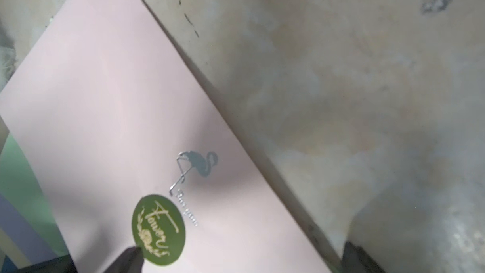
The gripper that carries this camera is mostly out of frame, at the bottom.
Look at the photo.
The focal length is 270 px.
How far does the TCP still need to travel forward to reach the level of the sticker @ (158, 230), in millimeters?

31 mm

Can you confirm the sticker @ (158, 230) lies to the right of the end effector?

nope

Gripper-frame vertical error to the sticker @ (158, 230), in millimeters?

down 21 mm

